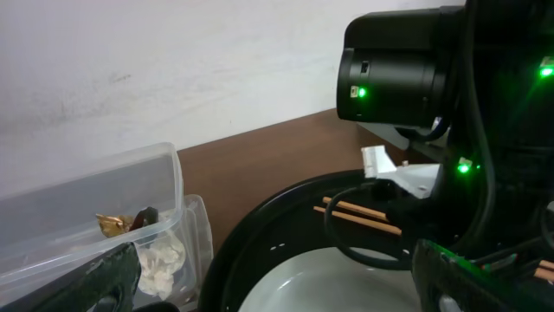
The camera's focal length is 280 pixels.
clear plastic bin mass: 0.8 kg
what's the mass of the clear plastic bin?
0.8 kg
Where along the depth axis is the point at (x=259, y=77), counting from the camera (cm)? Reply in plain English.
The camera sees the point at (x=259, y=77) at a depth of 61.1cm.
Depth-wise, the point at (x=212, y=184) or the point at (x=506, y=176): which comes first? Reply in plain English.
Between the point at (x=212, y=184) and the point at (x=506, y=176), the one closer to the camera is the point at (x=506, y=176).
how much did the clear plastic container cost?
Can't tell its price from the photo.
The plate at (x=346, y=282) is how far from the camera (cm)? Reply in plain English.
The plate at (x=346, y=282) has a depth from the camera of 27.6cm.
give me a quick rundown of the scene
A black robot arm with green lights is on the right, over a round black tray holding a pale plate and some thin wooden sticks. On the left is a clear plastic bin with crumpled white material and a shiny brownish wrapper-like item. Behind them are a brown surface and a white wall.
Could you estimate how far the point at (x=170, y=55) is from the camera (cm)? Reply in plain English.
Relative to the camera, the point at (x=170, y=55) sits at a depth of 52.9cm.
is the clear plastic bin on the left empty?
No, it has items in it.
